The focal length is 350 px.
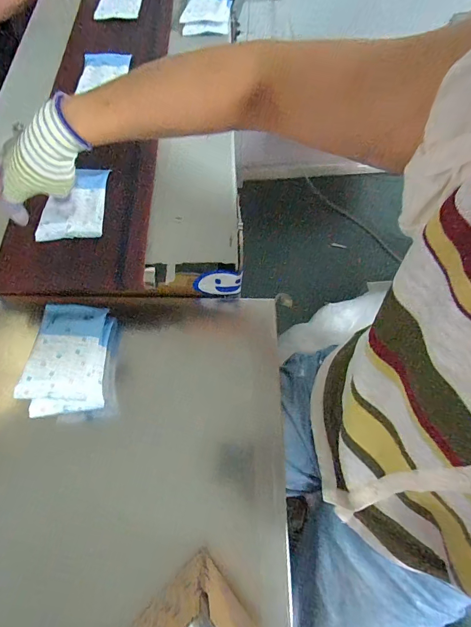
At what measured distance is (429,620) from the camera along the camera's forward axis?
1.544 feet

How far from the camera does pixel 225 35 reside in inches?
26.50

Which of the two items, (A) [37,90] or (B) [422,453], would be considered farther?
(A) [37,90]

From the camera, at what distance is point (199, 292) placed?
0.521 meters

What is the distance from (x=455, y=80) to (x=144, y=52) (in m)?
0.755

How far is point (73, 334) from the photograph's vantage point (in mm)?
441

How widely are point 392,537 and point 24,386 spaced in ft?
1.611

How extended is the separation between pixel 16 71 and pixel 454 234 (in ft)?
3.072

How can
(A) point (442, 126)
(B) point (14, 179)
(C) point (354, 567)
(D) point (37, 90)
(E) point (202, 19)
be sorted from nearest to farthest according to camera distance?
(A) point (442, 126), (B) point (14, 179), (C) point (354, 567), (E) point (202, 19), (D) point (37, 90)

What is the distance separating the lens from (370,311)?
71.4cm

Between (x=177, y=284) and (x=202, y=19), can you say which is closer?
(x=177, y=284)

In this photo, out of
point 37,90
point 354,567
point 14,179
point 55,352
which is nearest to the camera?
point 14,179

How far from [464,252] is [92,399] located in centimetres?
39.1

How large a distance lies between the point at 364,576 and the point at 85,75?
2.926 feet

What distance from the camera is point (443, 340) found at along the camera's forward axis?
0.846 ft

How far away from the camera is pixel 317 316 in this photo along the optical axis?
2.380ft

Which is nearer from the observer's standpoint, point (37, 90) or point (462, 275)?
point (462, 275)

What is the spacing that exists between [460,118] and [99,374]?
413mm

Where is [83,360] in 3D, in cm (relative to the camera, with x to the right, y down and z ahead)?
(-19.0, 5.9, 42.0)

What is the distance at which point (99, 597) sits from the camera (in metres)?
0.894

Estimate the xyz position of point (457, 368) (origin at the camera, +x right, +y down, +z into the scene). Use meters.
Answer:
(0.153, 0.039, 0.256)

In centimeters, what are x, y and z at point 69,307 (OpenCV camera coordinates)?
(-23.0, -0.8, 46.4)

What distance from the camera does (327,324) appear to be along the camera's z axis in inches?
28.23
